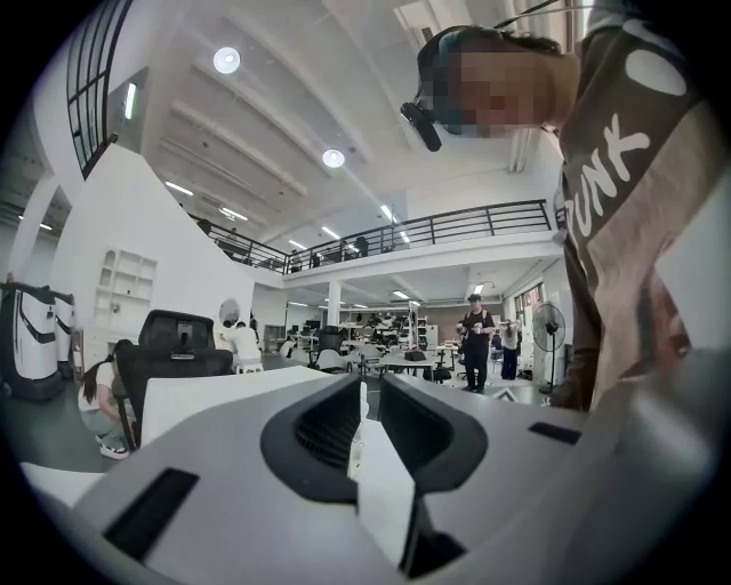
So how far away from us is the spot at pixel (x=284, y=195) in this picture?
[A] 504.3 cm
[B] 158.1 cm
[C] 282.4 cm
A
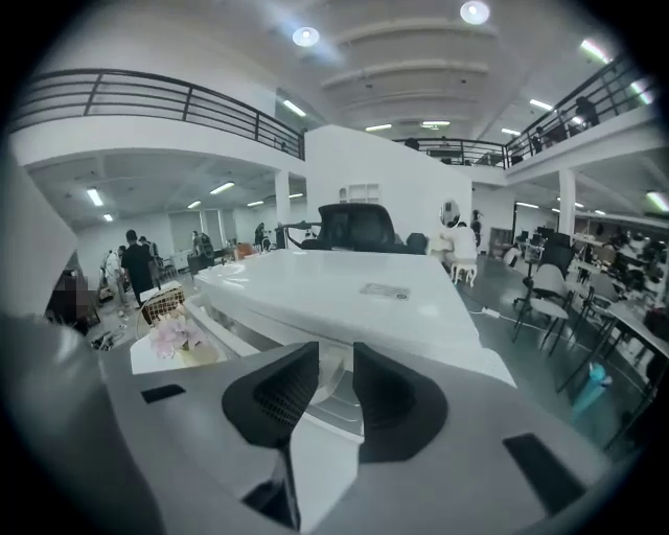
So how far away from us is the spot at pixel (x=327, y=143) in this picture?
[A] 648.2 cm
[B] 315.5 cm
B
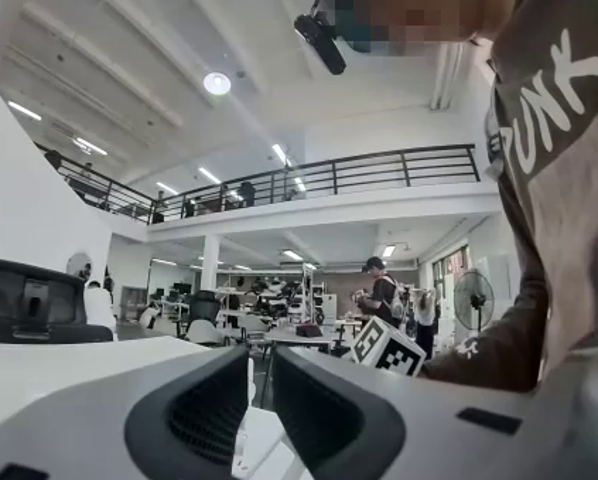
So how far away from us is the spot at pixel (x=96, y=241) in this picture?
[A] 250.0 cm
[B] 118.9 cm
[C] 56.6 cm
A
